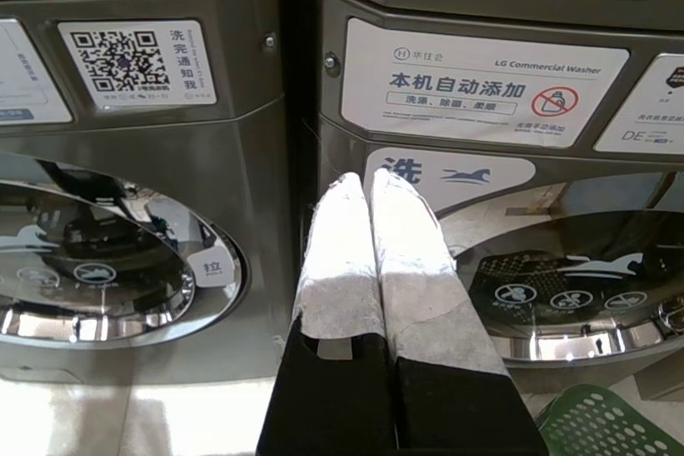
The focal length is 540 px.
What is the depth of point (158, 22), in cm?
37.4
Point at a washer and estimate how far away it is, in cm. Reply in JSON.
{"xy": [622, 157], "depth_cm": 45.1}
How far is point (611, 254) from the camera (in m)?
0.623
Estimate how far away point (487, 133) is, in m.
0.438
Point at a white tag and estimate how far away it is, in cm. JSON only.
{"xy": [437, 86], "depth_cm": 39.8}
